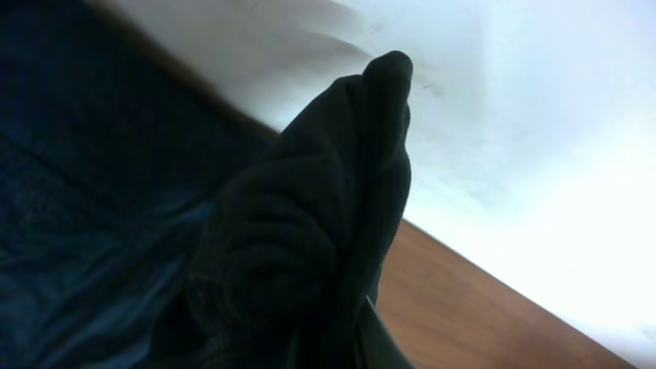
In terms of distance to the camera, between pixel x=440, y=119 and pixel x=567, y=55 the larger belongs to pixel x=440, y=119.
Relative to the camera, pixel x=481, y=125 sits at a depth of two hundred twenty-five millimetres.
In the comparison between pixel x=17, y=27 and pixel x=427, y=347, the closer to the camera is pixel x=17, y=27.
Pixel x=528, y=63 appears at a camera distance of one hundred seventy-two millimetres.
In camera coordinates, pixel x=273, y=260 has a depth of eighty-six millimetres.
Taking depth into account, pixel x=427, y=347 and pixel x=17, y=27 are four hundred eighty-one millimetres apart.
The direct distance between pixel x=481, y=125 and pixel x=567, y=55 works out to sixty-nine millimetres.
